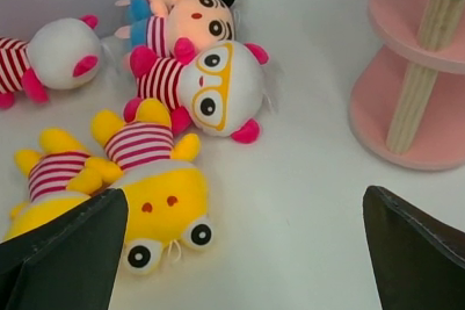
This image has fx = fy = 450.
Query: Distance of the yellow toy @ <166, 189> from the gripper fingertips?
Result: 34.6 centimeters away.
